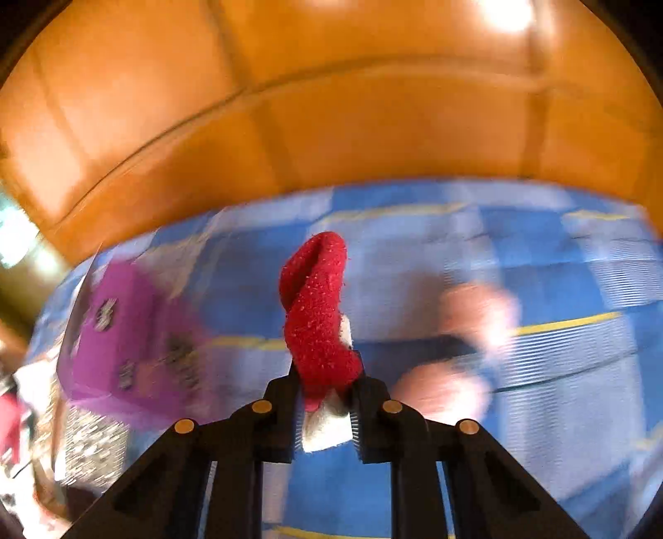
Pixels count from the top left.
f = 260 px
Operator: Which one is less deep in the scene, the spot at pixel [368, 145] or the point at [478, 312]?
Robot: The point at [478, 312] is closer.
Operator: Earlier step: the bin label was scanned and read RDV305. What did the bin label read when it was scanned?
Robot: The bin label read RDV305.
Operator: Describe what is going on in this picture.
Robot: A black two-jaw gripper holds a fuzzy red and white item over a blue checked cloth, with a purple object to the left and blurry pink items to the right.
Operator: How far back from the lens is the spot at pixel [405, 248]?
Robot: Close to 24.4 cm.
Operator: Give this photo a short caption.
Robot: Gripper holding a red and white fabric item
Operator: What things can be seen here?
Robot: A red and white fabric item in a black gripper, a purple box-like object, two blurry pink items, a blue checked cloth and an orange-brown padded surface.
